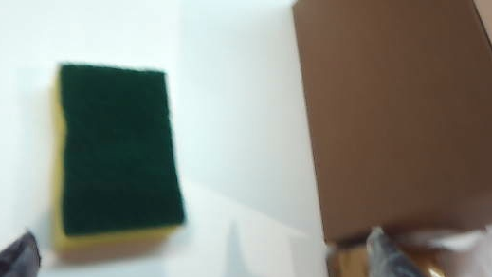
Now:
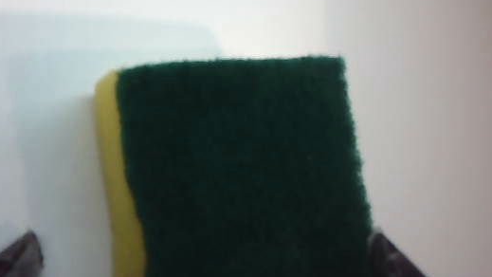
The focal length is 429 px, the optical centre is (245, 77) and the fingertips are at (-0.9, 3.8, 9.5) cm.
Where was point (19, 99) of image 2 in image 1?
[19, 85]
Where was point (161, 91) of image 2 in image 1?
[77, 74]
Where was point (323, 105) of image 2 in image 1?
[154, 90]
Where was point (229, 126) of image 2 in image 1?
[108, 92]
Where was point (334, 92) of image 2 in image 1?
[160, 85]
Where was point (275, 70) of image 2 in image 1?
[131, 73]
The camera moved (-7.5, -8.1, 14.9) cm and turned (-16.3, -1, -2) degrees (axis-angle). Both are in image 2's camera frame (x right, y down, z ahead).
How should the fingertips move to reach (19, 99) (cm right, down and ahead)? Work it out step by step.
In image 1: (19, 85)
Lens distortion: small
With the camera's turn undone = (19, 85) rotated by (16.3, 1, 2) degrees = (22, -47)
Disparity in y = -47 - 99 = -146 px
Pixels from centre = -47 - 77 = -124 px
Depth = (focal length · move down - pixels from centre · move ahead) / disparity = (429 · (-8.1) - (-124) · 14.9) / (-146) = (-3474.9 - (-1847.6)) / (-146) = -1627.3 / (-146) = 11.1 cm
Right of the camera = (x - centre x) · depth / focal length = (19 - 245) · 11.1 / 429 = -5.8 cm
Down from the camera = (y - centre y) · depth / focal length = (99 - 77) · 11.1 / 429 = 0.6 cm
From the fingertips = (right, down, depth) - fingertips = (-5.8, 0.6, 11.1) - (-0.9, 3.8, 9.5) = (-4.9, -3.2, 1.6) cm
Would the fingertips close on that exact spot? no
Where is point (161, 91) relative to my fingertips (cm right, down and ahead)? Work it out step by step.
In image 1: (77, 74)
Lens distortion: small
With the camera's turn undone = (77, 74) rotated by (16.3, 1, 2) degrees = (81, -57)
Disparity in y = -57 - 91 = -148 px
Pixels from centre = -57 - 77 = -134 px
Depth = (focal length · move down - pixels from centre · move ahead) / disparity = (429 · (-8.1) - (-134) · 14.9) / (-148) = (-3474.9 - (-1996.6)) / (-148) = -1478.3 / (-148) = 10.0 cm
Right of the camera = (x - centre x) · depth / focal length = (161 - 245) · 10.0 / 429 = -2.0 cm
Down from the camera = (y - centre y) · depth / focal length = (91 - 77) · 10.0 / 429 = 0.3 cm
From the fingertips = (right, down, depth) - fingertips = (-2.0, 0.3, 10.0) - (-0.9, 3.8, 9.5) = (-1.1, -3.5, 0.5) cm
Would the fingertips close on that exact spot? no
